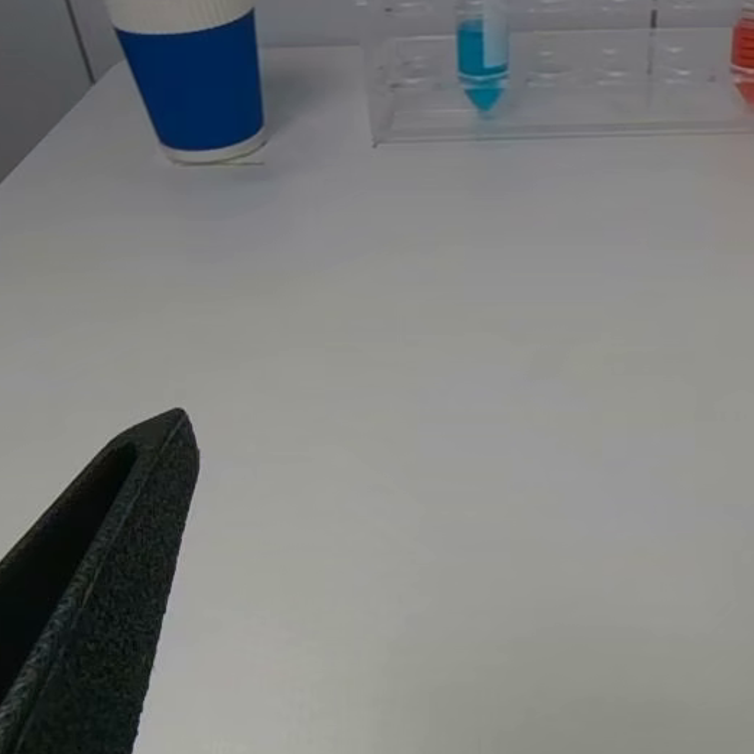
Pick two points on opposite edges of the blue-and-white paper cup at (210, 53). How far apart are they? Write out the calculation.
True size ≈ 6.3 cm
Endpoints: (128, 60), (256, 50)
Size in the image = √((256 - 128)² + (60 - 50)²) = 128 px
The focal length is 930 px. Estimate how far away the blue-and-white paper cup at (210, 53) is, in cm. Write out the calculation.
Depth = focal length · true size / size in the image = 930 · 6.3 / 128 = 45.8 cm
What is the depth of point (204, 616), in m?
0.271
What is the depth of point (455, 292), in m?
0.399
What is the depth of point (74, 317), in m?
0.394
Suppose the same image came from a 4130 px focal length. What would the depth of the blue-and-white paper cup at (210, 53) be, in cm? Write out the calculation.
Depth = focal length · true size / size in the image = 4130 · 6.3 / 128 = 203.3 cm
